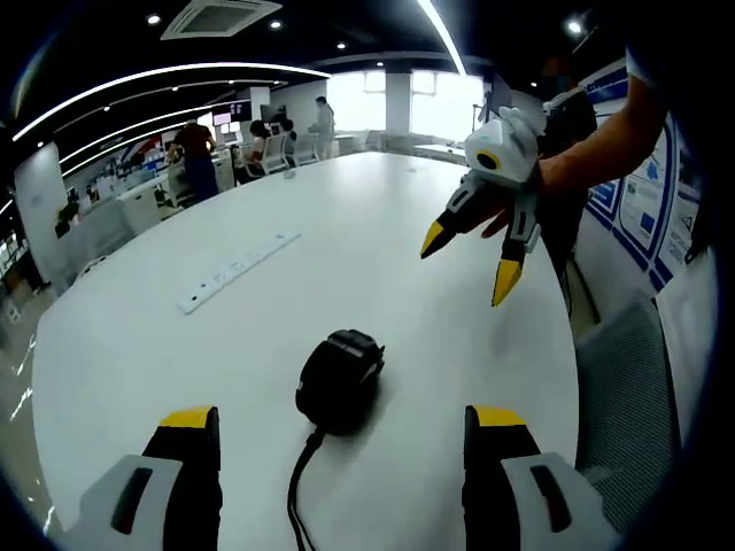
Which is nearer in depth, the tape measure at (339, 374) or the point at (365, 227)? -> tape measure at (339, 374)
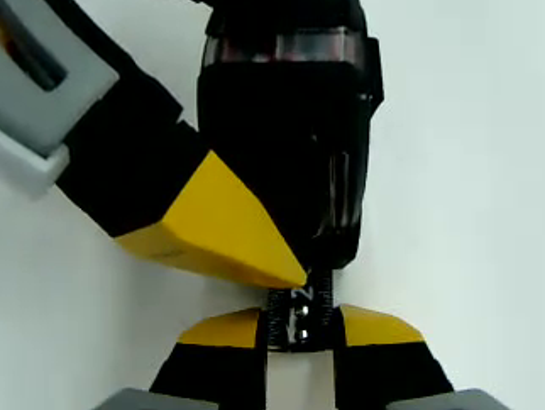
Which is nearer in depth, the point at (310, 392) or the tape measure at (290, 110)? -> tape measure at (290, 110)
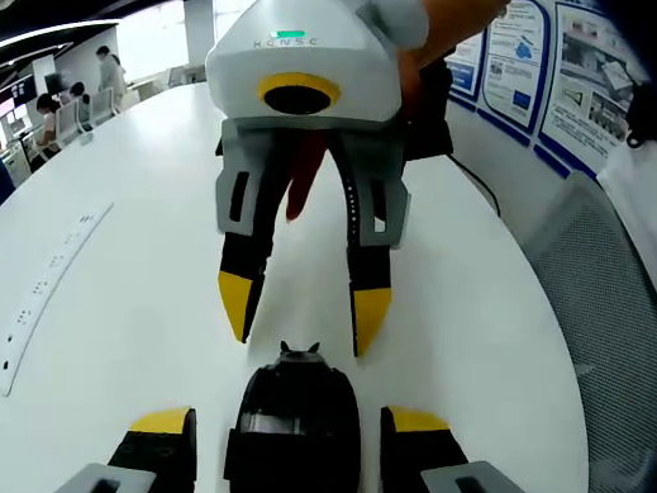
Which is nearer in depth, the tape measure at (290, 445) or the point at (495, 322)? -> tape measure at (290, 445)
